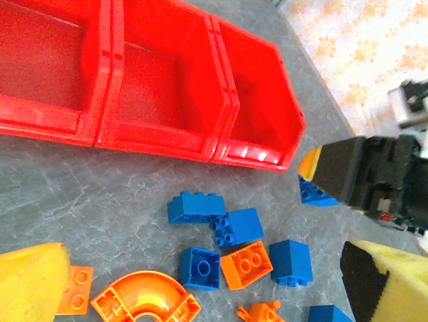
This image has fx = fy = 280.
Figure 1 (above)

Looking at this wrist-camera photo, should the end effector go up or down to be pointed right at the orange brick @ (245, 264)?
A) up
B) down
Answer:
B) down
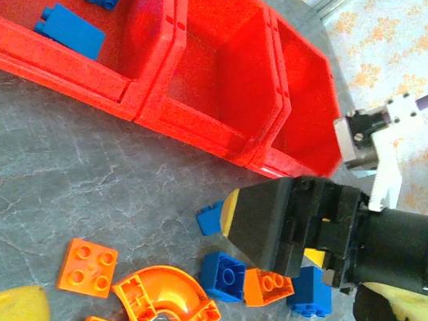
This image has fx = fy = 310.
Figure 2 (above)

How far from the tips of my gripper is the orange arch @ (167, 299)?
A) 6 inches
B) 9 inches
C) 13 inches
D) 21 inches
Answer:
A) 6 inches
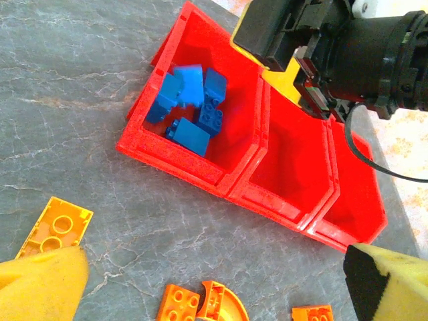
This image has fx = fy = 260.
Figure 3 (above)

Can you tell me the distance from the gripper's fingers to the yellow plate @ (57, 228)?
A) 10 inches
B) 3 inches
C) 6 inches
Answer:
C) 6 inches
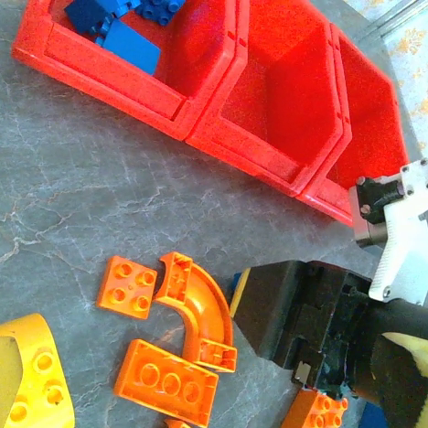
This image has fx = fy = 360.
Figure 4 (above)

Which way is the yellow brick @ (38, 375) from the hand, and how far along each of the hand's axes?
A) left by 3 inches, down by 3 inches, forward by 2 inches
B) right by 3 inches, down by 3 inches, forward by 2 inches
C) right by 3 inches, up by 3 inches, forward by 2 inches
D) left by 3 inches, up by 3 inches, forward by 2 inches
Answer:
A) left by 3 inches, down by 3 inches, forward by 2 inches
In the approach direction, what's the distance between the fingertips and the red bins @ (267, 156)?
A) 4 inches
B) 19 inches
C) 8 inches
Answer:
C) 8 inches
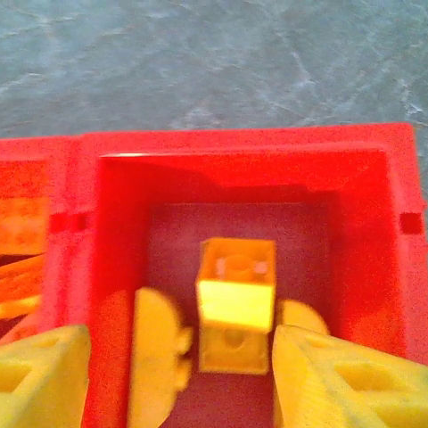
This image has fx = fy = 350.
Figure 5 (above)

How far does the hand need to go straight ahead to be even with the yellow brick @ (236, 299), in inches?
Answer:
2 inches
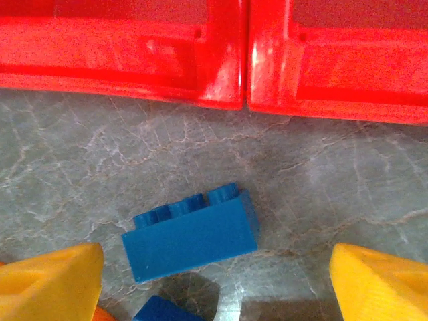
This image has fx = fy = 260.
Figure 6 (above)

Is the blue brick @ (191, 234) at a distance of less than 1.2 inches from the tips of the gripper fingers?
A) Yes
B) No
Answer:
A) Yes
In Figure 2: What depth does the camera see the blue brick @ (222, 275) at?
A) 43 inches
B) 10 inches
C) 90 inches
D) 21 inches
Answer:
B) 10 inches
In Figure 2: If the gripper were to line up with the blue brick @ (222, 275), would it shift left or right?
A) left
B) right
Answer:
B) right
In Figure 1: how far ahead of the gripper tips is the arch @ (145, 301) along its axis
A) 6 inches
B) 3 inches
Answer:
B) 3 inches
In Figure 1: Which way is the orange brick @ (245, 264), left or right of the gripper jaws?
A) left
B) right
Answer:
B) right
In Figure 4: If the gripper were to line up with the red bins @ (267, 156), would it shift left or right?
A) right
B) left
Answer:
A) right
